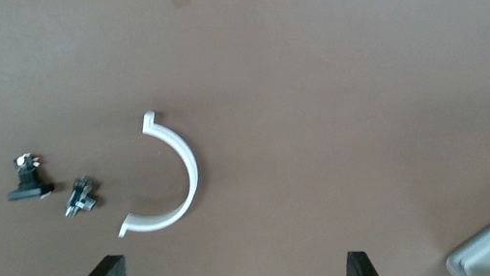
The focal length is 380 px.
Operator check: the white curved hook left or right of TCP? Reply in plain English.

Looks like left.

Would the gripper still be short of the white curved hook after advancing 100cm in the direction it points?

no

